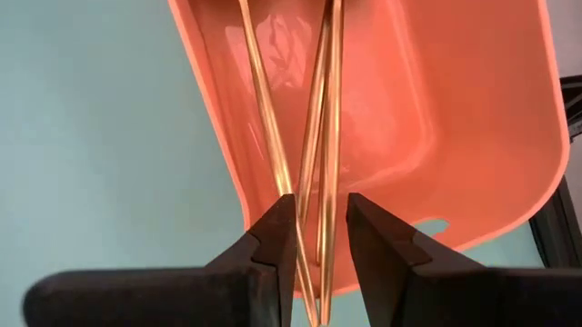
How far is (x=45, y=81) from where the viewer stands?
0.585 ft

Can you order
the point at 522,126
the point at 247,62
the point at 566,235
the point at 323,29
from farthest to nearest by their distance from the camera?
the point at 566,235 > the point at 247,62 > the point at 323,29 > the point at 522,126

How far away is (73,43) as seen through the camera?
17.7 cm

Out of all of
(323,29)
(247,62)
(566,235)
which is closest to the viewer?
(323,29)

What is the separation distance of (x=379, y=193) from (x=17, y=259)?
23.9 centimetres

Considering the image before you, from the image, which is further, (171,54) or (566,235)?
(566,235)

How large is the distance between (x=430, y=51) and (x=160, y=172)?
0.18 m

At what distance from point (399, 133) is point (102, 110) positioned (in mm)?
190

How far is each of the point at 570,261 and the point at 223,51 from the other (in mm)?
277

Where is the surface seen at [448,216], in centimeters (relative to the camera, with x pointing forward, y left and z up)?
(14.3, -7.8, -2.7)

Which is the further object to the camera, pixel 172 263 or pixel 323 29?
pixel 172 263

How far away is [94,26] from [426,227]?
222 mm

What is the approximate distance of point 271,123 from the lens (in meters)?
0.15

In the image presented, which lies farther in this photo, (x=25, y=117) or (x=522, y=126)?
(x=25, y=117)

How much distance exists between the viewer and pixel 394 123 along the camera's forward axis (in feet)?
0.62

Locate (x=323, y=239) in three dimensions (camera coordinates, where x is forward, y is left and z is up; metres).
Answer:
(0.131, -0.014, -0.034)

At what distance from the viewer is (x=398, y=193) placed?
0.587 ft

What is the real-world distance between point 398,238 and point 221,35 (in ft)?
0.51

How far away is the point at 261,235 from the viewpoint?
71mm

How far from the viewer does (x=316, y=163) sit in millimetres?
147

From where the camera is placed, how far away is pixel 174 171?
0.19 m

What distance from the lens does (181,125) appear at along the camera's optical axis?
0.19 meters

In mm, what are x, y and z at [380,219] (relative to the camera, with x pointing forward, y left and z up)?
(82, -25, -16)
